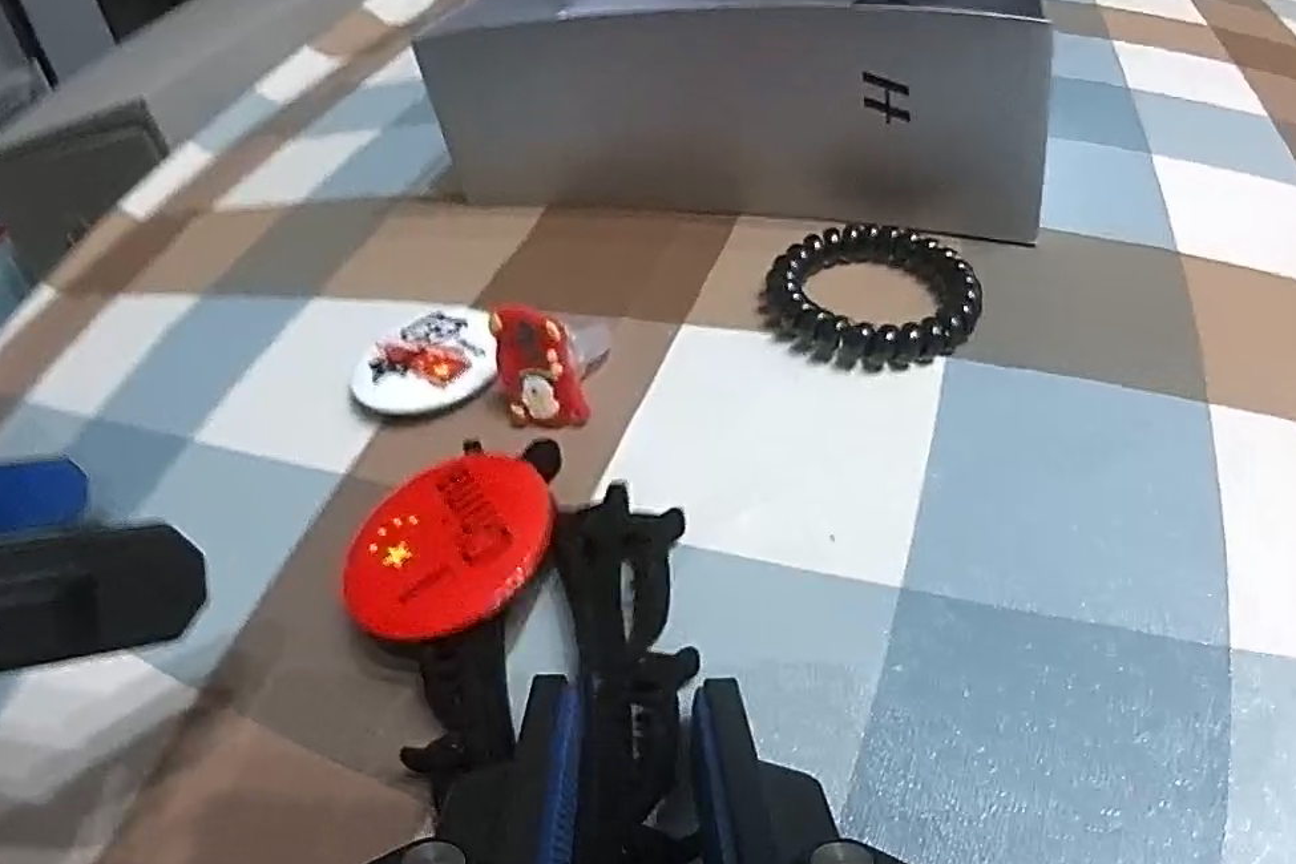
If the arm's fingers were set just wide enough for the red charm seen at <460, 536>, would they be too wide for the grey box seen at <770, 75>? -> no
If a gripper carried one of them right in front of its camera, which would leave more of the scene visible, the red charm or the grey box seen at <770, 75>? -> the red charm
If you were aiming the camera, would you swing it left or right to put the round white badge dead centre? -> left
